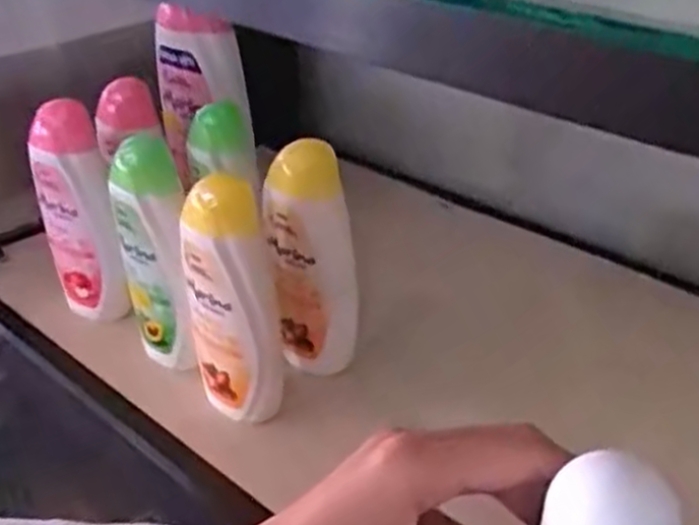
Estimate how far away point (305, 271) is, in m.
0.36
